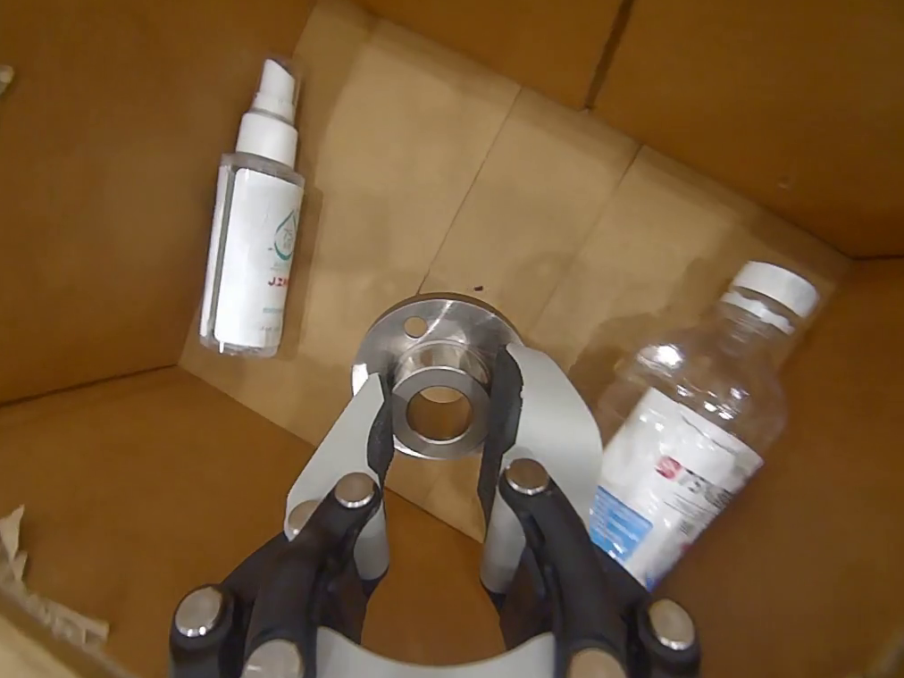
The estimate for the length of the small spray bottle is 14 centimetres.
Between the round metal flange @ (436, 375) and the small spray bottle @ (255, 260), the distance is 13 centimetres.
